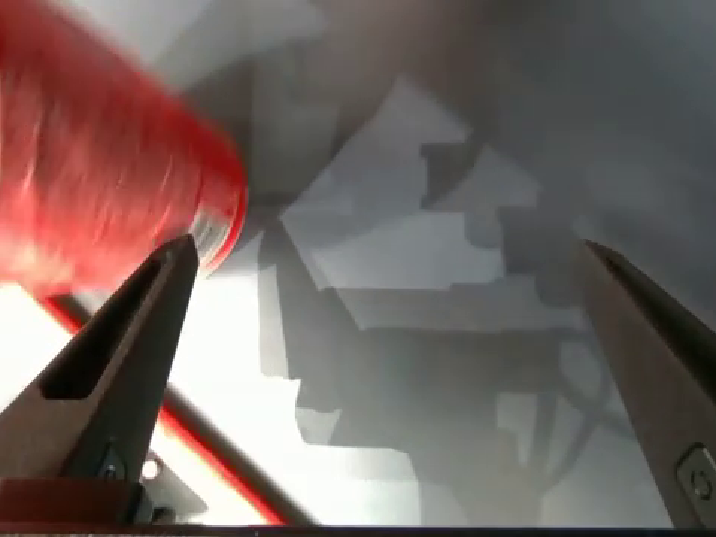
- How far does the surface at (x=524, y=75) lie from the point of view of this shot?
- 0.193 m
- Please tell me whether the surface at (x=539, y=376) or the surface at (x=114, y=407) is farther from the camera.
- The surface at (x=539, y=376)
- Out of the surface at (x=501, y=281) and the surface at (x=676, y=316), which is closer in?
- The surface at (x=676, y=316)
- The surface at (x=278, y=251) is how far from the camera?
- 0.186 m
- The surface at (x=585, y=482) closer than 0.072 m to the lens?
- No
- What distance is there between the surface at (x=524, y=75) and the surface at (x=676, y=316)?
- 0.130 m
